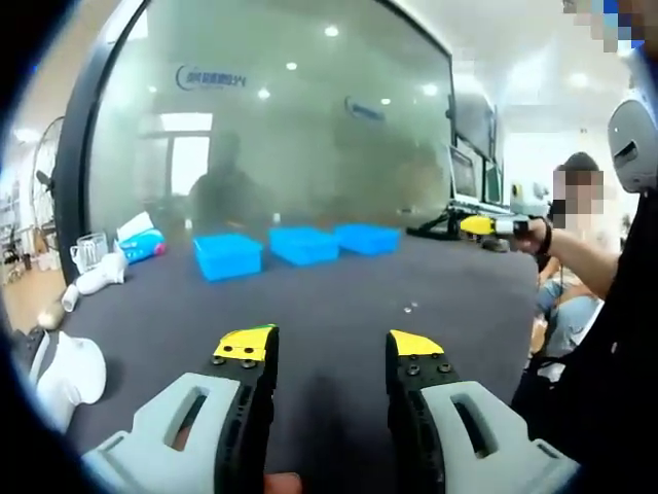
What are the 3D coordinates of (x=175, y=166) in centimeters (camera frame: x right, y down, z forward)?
(-45.6, -20.6, 47.2)

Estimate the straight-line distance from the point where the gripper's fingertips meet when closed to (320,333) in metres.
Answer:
0.117

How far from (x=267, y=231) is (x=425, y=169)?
942 mm

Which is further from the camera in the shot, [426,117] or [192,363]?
[426,117]

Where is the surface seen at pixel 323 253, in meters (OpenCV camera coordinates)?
(-0.028, 0.032, 0.481)

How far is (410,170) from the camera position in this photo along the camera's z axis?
1.063 meters

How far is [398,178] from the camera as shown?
1014 mm

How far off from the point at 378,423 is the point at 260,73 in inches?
33.58

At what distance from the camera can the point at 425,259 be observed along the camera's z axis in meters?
0.518

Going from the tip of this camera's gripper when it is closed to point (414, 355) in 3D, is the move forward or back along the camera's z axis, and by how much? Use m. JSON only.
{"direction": "back", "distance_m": 0.045}

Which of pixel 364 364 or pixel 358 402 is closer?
pixel 358 402

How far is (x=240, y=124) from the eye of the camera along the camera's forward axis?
558 millimetres

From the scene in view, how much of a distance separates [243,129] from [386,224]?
74.2cm

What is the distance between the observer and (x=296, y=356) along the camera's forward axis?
0.187 m

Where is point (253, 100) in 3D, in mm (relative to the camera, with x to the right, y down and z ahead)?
(-263, -441, 559)

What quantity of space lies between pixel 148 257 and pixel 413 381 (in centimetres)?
59.9

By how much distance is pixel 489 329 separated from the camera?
20.9 centimetres

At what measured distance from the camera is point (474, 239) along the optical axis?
767 mm

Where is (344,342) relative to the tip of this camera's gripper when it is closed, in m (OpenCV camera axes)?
(0.012, 0.059, 0.090)

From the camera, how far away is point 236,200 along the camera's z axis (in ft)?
2.005

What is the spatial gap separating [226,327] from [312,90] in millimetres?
788

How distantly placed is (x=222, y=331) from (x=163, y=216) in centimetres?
48.3

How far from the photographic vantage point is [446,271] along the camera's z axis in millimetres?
430

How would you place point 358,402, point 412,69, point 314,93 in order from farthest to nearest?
point 412,69 > point 314,93 > point 358,402

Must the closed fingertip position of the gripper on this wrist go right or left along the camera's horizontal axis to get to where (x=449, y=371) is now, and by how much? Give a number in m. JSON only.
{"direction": "right", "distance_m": 0.047}

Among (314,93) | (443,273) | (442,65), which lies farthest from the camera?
(442,65)

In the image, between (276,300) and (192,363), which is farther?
(276,300)
